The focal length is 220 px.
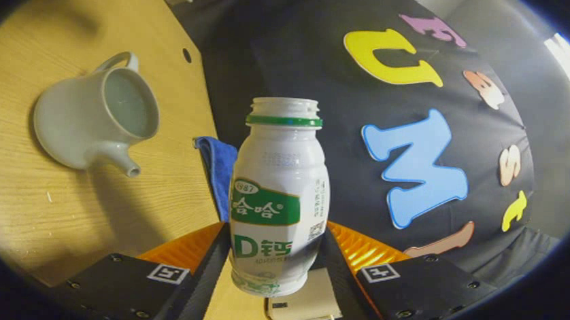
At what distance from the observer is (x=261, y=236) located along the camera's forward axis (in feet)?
0.374

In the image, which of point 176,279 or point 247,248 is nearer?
point 176,279

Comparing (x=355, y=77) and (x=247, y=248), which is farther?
(x=355, y=77)

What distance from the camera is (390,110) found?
0.573 meters

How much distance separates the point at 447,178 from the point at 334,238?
1.936 ft

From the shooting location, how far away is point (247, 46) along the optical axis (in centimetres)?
66.7

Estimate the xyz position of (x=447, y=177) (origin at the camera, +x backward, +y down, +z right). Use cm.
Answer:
(-51.7, 5.5, 47.1)

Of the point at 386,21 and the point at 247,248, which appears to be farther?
the point at 386,21

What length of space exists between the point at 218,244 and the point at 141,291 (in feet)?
0.208

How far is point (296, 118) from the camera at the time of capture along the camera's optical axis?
108mm

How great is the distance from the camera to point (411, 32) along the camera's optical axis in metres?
0.630

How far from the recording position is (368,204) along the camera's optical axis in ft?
1.739

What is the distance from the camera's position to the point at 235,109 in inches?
24.88

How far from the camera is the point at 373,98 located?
586 millimetres

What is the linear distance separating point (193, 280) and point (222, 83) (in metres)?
0.682

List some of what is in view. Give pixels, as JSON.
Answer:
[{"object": "water bottle", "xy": [279, 182]}, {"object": "pale teapot", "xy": [98, 117]}]

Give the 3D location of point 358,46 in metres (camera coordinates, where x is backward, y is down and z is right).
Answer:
(-0.625, -0.424, 0.252)

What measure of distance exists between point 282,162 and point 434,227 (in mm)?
637
